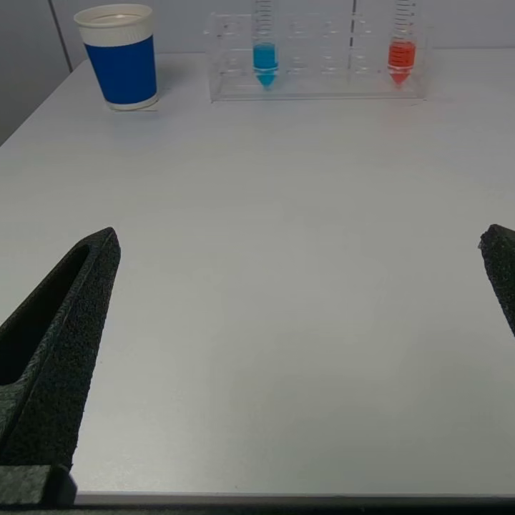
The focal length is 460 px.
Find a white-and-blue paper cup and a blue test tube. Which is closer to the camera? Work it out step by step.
White-and-blue paper cup: pixel (116, 26), depth ≈ 44.2 cm
Blue test tube: pixel (265, 36), depth ≈ 52.5 cm
Comparison: 44.2 < 52.5
Closer: white-and-blue paper cup
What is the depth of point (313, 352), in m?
0.258
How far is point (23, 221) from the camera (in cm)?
35.7
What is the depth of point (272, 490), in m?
0.203
